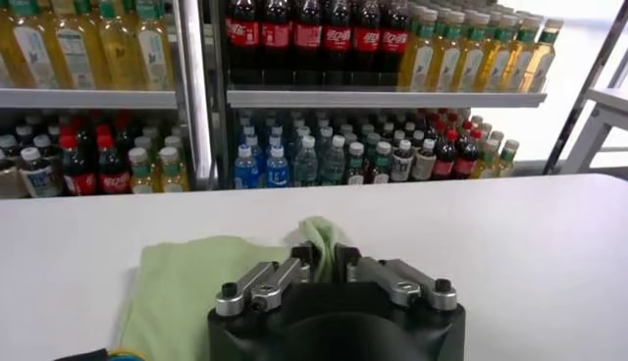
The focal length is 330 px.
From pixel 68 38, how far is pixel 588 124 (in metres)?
1.141

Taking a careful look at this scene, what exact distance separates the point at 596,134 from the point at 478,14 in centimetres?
41.2

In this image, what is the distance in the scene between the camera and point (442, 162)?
0.790m

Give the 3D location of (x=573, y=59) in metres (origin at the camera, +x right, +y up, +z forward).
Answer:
(1.286, 0.630, 1.623)

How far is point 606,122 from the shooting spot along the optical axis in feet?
2.504

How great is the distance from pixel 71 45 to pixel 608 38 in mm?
1159

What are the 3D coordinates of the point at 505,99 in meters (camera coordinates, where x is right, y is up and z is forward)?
(0.456, 0.206, 0.785)

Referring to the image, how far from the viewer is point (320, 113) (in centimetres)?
85.7

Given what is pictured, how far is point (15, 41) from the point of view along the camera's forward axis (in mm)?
581

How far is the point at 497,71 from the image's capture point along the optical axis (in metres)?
0.799

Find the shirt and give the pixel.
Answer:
(319, 240)

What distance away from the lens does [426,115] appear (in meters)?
0.913

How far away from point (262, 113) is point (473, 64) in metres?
0.535

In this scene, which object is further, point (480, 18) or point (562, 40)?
point (562, 40)

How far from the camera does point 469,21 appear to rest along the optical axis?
0.764 metres

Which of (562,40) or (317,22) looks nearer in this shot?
(317,22)

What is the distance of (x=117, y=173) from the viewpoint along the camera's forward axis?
64.6 cm
